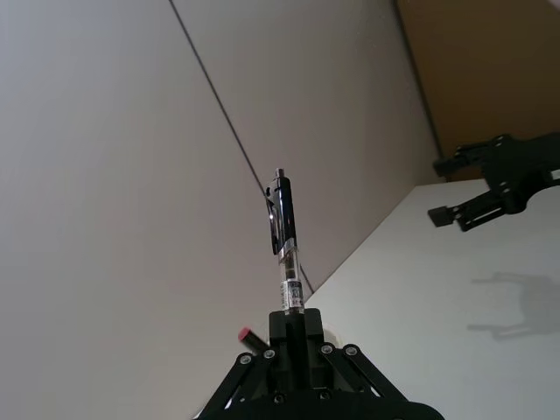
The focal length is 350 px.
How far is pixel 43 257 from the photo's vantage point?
408mm

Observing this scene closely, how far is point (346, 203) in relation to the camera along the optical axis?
748 mm

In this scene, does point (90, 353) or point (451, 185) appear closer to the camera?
point (90, 353)

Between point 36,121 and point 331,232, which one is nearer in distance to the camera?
point 36,121

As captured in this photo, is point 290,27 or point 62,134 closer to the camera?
point 62,134

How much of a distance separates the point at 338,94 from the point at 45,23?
519 millimetres

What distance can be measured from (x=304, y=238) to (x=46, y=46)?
0.49 m

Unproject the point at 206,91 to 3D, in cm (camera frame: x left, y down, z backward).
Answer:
(11.6, -19.1, -54.5)

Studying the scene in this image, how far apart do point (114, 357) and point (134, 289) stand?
92mm

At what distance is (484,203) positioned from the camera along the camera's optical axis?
0.33 meters

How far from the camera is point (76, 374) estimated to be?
0.43 m

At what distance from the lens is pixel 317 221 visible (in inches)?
27.33

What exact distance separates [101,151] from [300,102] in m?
0.38

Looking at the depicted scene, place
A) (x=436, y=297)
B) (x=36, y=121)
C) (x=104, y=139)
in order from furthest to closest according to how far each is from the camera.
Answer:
1. (x=436, y=297)
2. (x=104, y=139)
3. (x=36, y=121)

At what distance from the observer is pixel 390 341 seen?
46.0 cm

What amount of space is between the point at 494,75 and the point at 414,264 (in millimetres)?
487

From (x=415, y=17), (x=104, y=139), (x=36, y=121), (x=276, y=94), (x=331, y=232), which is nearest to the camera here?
(x=36, y=121)

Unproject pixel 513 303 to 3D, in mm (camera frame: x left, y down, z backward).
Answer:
(-305, 119, -444)

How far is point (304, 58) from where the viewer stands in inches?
26.48

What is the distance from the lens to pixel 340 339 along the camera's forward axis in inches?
19.83

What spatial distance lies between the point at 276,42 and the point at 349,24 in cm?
22.6

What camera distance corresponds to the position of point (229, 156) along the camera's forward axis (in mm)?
572

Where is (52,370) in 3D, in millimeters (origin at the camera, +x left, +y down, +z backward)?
(275, 193, -413)
